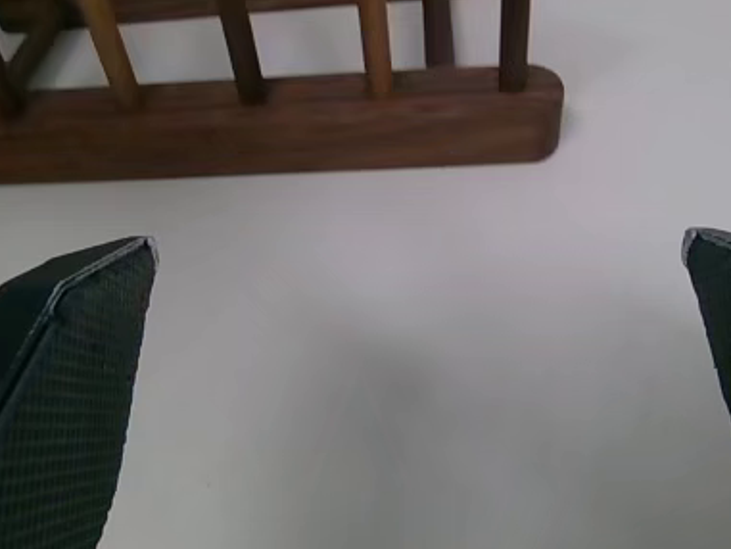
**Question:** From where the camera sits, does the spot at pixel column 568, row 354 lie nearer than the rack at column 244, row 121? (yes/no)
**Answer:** yes

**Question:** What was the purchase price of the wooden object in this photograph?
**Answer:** The photograph cannot show its price.

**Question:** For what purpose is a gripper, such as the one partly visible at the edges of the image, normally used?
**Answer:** It is normally used for grasping and holding objects.

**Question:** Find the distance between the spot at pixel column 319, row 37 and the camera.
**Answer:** 10.6 inches

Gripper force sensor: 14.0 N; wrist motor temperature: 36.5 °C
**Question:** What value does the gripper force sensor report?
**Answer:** 14.0 N

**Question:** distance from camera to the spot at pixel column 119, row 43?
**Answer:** 8.1 inches

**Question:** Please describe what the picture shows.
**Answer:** The picture shows part of a brown wooden rack with slender upright dowels on a plain white surface, with two dark, textured gripper fingers at the left and right edges.

